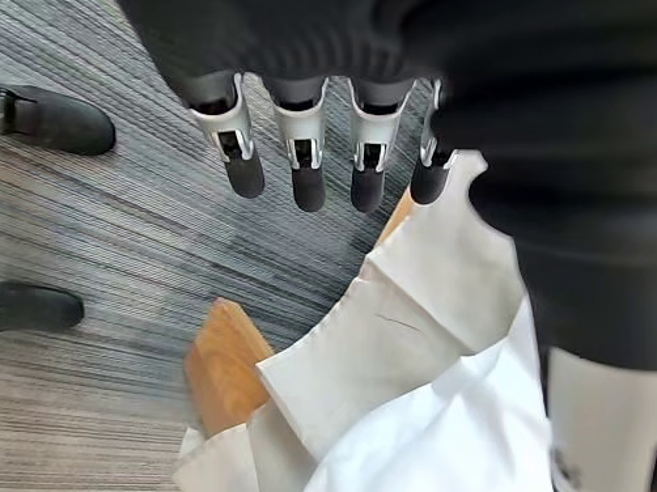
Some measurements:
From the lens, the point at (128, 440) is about 71.6cm away.
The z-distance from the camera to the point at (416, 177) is 14.5cm.
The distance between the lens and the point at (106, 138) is 53.8cm.
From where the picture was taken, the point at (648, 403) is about 6.0cm away.
